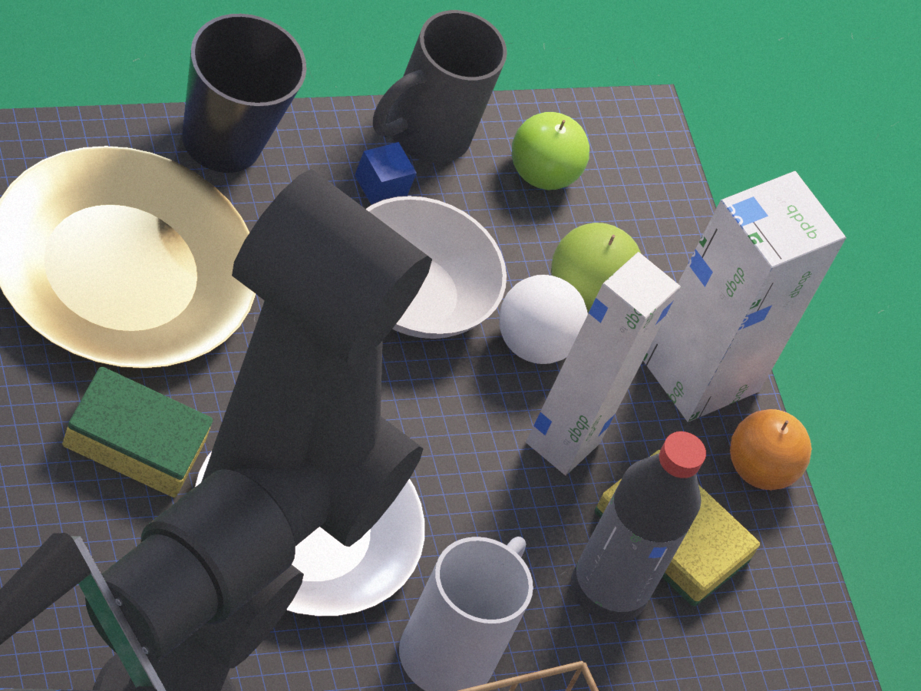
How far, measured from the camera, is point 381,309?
2142mm

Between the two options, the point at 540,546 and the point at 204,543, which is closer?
the point at 204,543

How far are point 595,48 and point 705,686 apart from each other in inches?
53.01

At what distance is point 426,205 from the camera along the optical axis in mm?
2889

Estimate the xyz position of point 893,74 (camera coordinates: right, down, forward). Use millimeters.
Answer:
(463, -289, 4058)

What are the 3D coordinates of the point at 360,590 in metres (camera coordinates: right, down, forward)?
(-0.071, 0.174, 2.698)

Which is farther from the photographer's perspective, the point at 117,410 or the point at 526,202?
the point at 526,202

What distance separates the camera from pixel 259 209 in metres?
2.889

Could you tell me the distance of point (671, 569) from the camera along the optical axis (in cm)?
277.4

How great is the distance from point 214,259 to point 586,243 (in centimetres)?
28.1

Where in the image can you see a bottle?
(640,531)

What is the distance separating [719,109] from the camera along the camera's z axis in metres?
3.965

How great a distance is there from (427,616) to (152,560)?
432 mm

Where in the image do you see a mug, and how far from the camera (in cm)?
(467, 614), 259.9 cm

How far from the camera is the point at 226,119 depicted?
2.836m

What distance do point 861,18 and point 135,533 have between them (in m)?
1.624

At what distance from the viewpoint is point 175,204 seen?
285.8cm

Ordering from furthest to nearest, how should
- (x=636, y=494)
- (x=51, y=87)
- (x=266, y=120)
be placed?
(x=51, y=87) → (x=266, y=120) → (x=636, y=494)

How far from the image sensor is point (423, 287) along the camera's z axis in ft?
9.452
